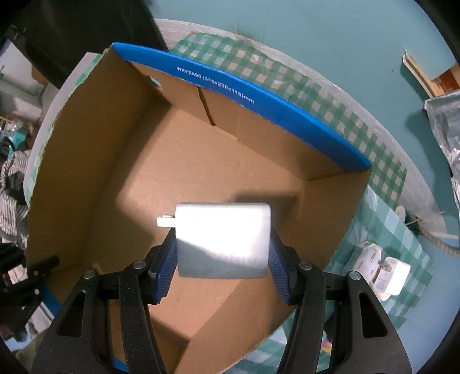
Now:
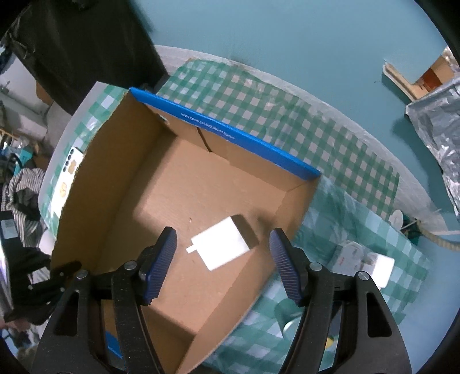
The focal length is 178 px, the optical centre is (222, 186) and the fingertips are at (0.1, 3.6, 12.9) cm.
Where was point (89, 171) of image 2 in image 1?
[63, 146]
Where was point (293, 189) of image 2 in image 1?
[320, 178]
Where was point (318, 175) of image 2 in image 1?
[368, 166]
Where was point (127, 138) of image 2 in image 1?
[109, 106]
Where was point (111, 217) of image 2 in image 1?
[92, 203]
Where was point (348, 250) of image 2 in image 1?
[368, 253]
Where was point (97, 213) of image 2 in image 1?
[75, 199]
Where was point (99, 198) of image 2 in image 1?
[76, 181]
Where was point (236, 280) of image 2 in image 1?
[239, 285]
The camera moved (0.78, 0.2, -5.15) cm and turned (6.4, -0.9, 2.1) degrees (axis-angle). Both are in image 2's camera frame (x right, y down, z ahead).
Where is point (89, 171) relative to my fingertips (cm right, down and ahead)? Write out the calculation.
Match in image 1: (63, 146)
Lens distortion: too large to triangulate
Depth ≈ 16.9 cm
Right of the camera ≈ -16.0 cm
Down from the camera ≈ -1.7 cm
Offset = (right, down, depth) - fingertips = (-16.0, -1.7, 16.9) - (0.1, 3.6, 12.9) = (-16.1, -5.3, 4.0) cm
Between the fingers? no
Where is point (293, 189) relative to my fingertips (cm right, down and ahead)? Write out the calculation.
Match in image 1: (320, 178)
Lens distortion: too large to triangulate
Depth ≈ 19.8 cm
Right of the camera ≈ 8.4 cm
Down from the camera ≈ 0.4 cm
Offset = (right, down, depth) - fingertips = (8.4, 0.4, 19.8) - (0.1, 3.6, 12.9) = (8.3, -3.2, 6.9) cm
Between the fingers? no
